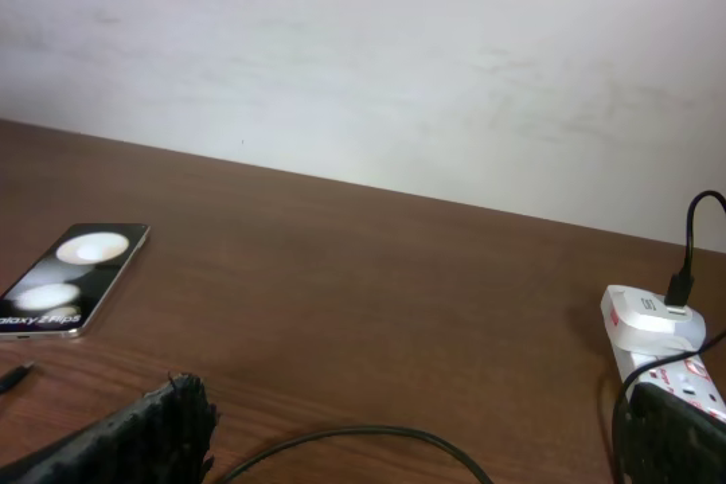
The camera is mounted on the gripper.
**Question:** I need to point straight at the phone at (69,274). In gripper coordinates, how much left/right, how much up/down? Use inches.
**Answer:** 11.9 inches to the left / 4.3 inches down.

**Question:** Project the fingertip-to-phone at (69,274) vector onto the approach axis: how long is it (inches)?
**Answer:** 9.8 inches.

